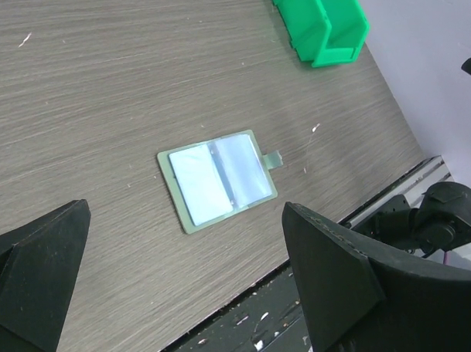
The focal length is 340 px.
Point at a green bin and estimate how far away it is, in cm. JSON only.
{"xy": [319, 8], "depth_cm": 53.4}
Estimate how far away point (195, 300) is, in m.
0.379
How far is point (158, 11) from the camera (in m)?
0.478
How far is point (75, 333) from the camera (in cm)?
31.6
